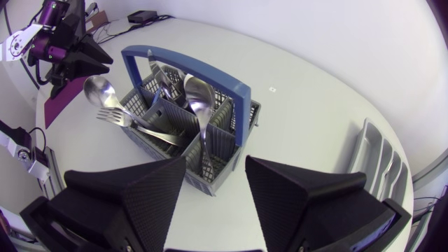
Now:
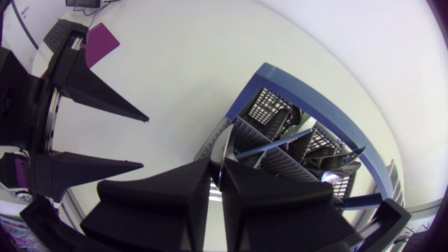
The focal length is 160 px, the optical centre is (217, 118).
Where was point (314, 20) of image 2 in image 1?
[251, 22]
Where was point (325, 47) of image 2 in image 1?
[268, 42]
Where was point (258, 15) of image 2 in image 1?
[203, 34]
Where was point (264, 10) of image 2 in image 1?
[210, 29]
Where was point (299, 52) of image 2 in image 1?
[235, 52]
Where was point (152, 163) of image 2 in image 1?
[110, 142]
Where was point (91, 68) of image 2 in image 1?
[81, 92]
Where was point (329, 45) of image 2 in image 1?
[270, 39]
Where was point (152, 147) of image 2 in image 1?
[112, 132]
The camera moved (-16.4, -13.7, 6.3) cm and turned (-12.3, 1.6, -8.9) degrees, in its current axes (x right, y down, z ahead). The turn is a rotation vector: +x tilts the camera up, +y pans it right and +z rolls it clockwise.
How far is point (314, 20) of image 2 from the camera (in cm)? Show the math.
In image 1: (251, 22)
Lens distortion: too large to triangulate
Depth ≈ 43.6 cm
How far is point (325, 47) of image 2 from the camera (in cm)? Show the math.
In image 1: (268, 42)
Lens distortion: too large to triangulate
Depth ≈ 48.0 cm
